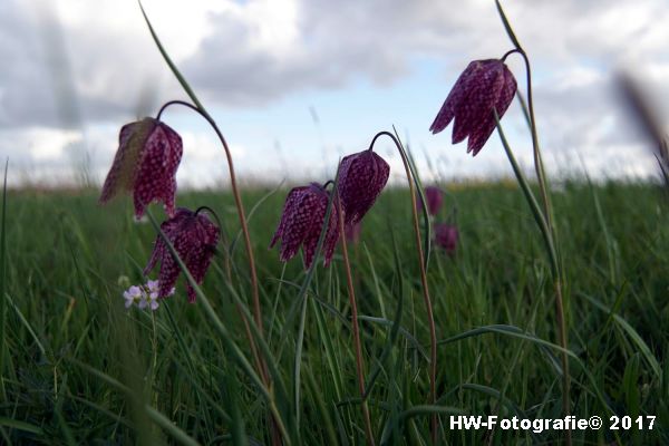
**Estimate the actual length of the drooping flower bell near (145, 165). Use cm. Reply in plain English.**
The estimated length of the drooping flower bell near (145, 165) is 4.0 centimetres.

**The drooping flower bell near (145, 165) from the curved flower stem near (245, 232), distance, in cm? Reply in plain English.**
The 3D distance between the drooping flower bell near (145, 165) and the curved flower stem near (245, 232) comes to 6.1 centimetres.

